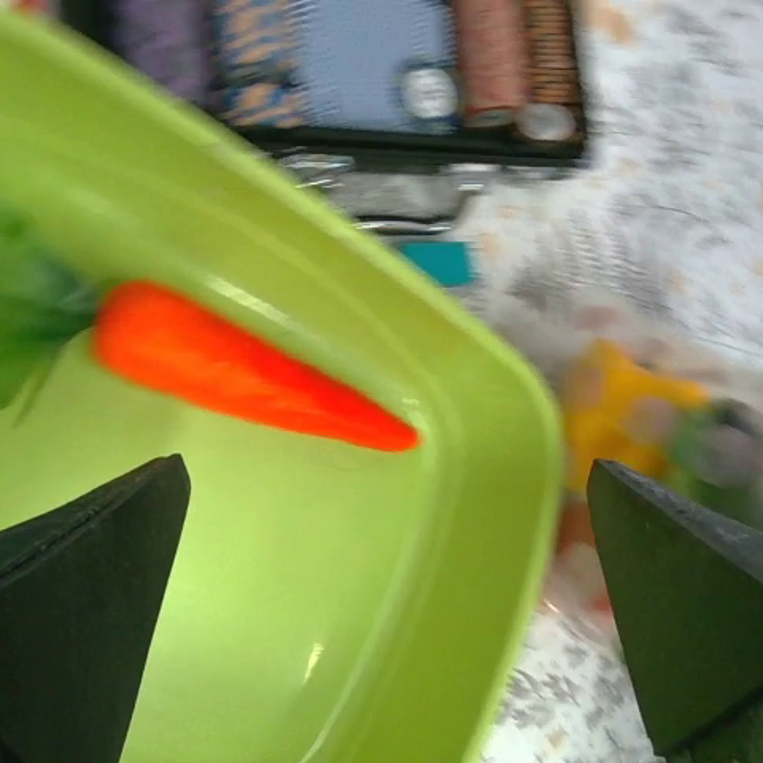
Before grasping the carrot at x=164, y=342, should you move the gripper right? Return a boolean. -> False
Give me the depth of the carrot at x=164, y=342. -> 11.4 in.
